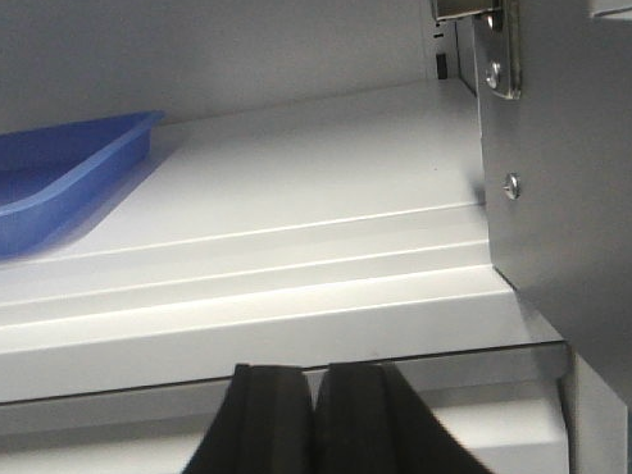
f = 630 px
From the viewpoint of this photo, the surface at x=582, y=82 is 173 millimetres away.
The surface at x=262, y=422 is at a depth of 93 millimetres.
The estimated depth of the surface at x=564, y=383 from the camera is 269 millimetres.
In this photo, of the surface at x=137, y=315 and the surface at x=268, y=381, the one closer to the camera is the surface at x=268, y=381.
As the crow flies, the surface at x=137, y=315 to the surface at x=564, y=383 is 182 millimetres.
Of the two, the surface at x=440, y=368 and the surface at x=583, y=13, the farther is the surface at x=440, y=368.
